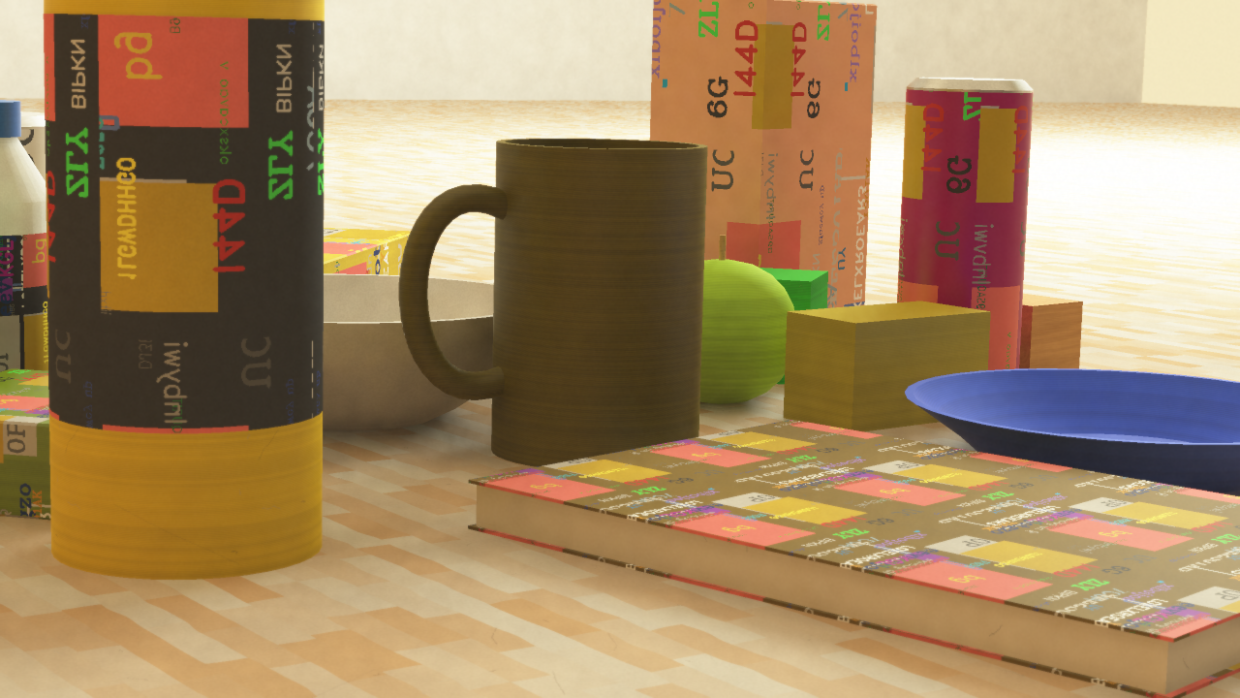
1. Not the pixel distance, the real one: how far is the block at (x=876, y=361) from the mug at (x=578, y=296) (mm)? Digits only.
149
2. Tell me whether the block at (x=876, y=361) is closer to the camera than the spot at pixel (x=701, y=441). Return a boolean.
False
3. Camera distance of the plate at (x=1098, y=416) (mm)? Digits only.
813
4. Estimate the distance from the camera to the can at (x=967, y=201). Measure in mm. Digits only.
881
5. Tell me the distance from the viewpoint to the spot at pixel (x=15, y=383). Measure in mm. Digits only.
706
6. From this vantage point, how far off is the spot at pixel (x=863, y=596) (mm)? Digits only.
545
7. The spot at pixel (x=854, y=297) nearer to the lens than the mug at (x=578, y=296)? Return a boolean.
False
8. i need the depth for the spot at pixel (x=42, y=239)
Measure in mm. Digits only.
792
